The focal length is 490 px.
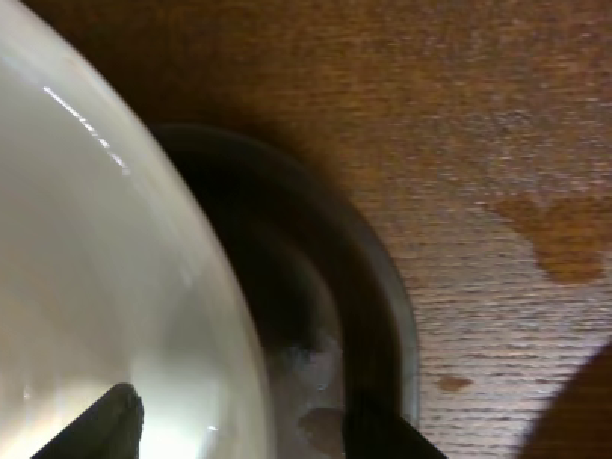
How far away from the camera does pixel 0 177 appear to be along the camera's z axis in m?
0.098

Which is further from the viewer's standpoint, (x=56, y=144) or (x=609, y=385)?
(x=609, y=385)

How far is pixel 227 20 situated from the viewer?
105 millimetres

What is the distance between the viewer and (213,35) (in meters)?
0.105

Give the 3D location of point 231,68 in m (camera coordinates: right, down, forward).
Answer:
(-0.016, -0.035, 0.107)

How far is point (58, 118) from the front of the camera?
0.313 feet

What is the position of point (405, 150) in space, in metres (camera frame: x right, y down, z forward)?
(0.021, -0.017, 0.110)

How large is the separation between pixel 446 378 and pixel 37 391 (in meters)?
0.097

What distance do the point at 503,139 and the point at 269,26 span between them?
5.5 cm

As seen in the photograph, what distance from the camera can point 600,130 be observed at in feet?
0.360

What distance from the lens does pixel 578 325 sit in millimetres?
116

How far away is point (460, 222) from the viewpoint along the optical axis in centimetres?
11.3

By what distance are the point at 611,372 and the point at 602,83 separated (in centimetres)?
6.3

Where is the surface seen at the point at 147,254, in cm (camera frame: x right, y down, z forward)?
(-3.4, 0.5, 10.1)

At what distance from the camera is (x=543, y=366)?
118 millimetres

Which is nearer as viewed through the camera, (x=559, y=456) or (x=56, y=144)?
(x=56, y=144)

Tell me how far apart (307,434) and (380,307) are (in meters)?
0.037

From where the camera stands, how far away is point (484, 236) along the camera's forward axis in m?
0.113

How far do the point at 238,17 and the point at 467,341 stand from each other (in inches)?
3.49

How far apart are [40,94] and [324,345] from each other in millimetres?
83
